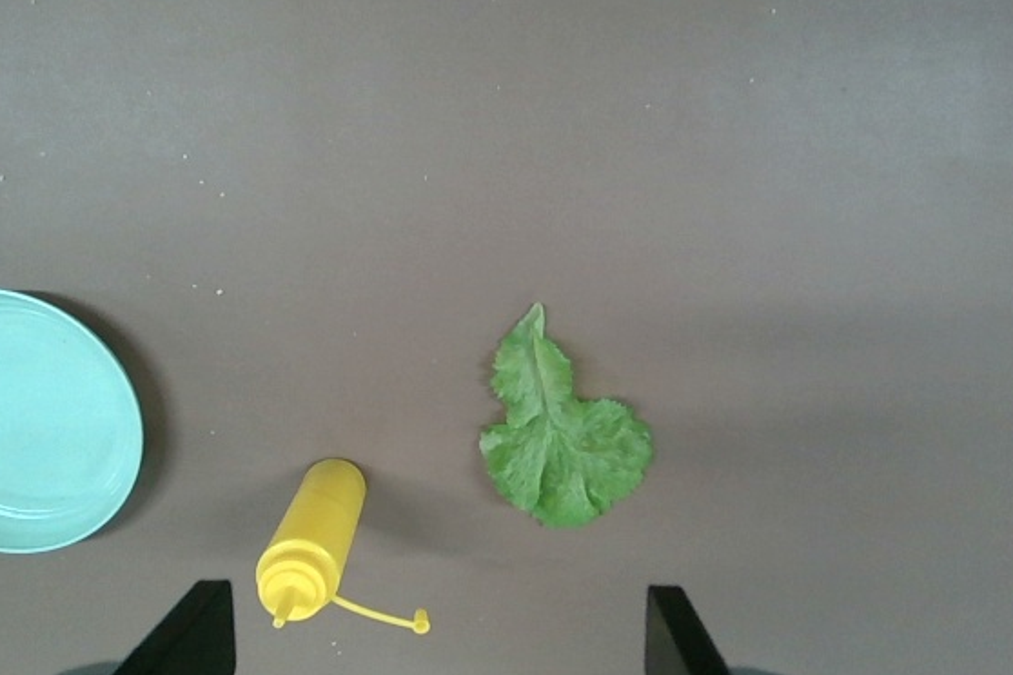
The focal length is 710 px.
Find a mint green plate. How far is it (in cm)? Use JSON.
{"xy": [22, 405], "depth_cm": 51.5}
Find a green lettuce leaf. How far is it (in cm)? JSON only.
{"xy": [567, 456], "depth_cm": 52.5}
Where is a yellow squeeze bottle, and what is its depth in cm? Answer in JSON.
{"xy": [304, 559], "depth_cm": 38.3}
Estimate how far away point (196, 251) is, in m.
0.497
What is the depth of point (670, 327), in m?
0.519
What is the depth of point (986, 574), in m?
0.569
